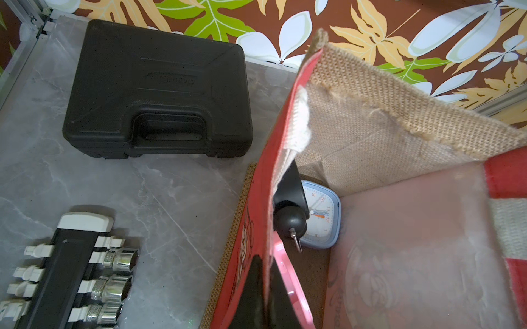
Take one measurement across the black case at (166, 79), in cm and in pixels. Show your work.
Actual span ≈ 18.7 cm
Edges: (153, 153), (175, 33)
Span in pixels = √((175 − 153)² + (153 − 33)²) = 122 px
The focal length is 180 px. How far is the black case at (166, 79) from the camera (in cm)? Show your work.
Depth = focal length × actual span / span in pixels = 180 × 18.7 / 122 = 27.6 cm
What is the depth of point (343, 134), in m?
0.18
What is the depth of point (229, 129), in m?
0.27
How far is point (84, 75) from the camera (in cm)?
23.7
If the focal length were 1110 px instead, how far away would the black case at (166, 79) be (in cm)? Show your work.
Depth = focal length × actual span / span in pixels = 1110 × 18.7 / 122 = 170.1 cm
